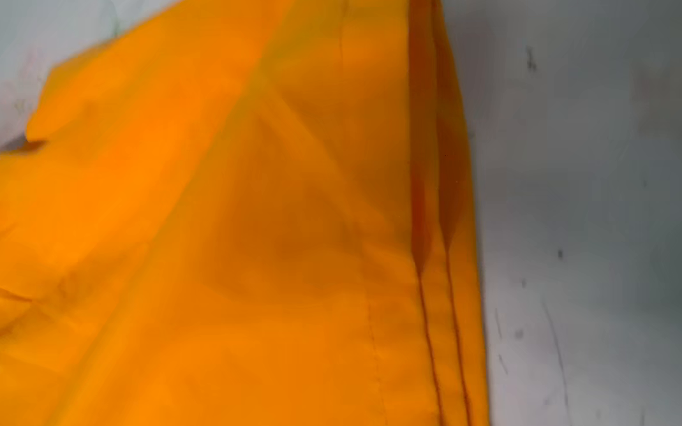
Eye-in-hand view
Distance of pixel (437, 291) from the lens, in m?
The camera is 0.163m from pixel (437, 291).
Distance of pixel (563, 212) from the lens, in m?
The camera is 0.164m from pixel (563, 212).
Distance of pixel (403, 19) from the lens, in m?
The camera is 0.156m from pixel (403, 19).
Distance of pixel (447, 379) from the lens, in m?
The camera is 0.158m from pixel (447, 379).
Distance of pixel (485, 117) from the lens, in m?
The camera is 0.180m from pixel (485, 117).
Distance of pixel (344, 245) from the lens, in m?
The camera is 0.161m from pixel (344, 245).
